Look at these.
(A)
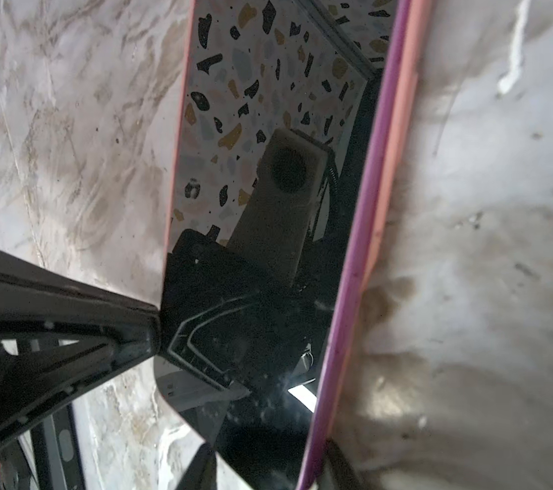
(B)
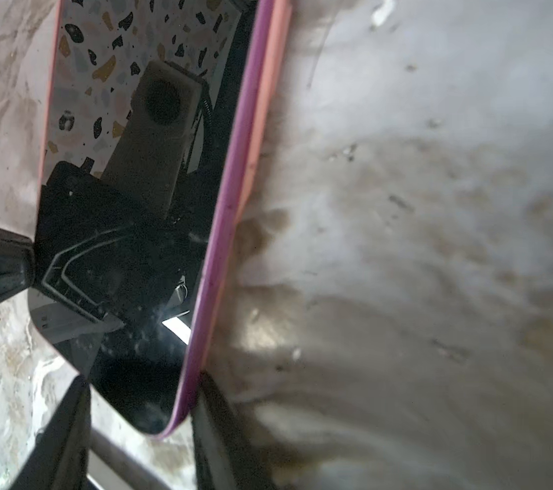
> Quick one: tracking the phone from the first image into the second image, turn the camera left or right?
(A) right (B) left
(B) left
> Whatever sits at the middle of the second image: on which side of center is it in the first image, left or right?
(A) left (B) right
(B) right
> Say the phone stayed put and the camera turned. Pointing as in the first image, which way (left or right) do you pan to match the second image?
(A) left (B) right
(B) right
